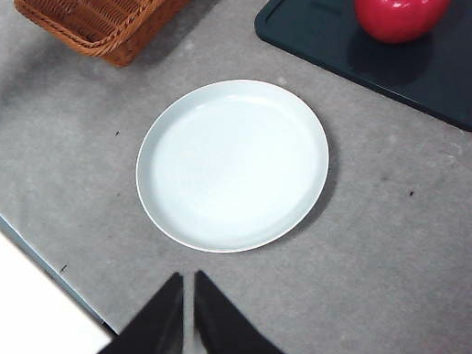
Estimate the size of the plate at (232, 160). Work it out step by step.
Real size: about 18.5 cm
Edges: (136, 166), (327, 166)
Size in pixels = 327 - 136 = 191 px
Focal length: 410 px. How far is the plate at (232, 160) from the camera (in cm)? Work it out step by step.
Depth = focal length * real size / size in pixels = 410 * 18.5 / 191 = 39.7 cm
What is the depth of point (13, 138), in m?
0.504
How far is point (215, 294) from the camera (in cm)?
10.5
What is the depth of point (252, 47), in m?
0.467
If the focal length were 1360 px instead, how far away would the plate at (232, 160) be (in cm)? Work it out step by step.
Depth = focal length * real size / size in pixels = 1360 * 18.5 / 191 = 131.7 cm
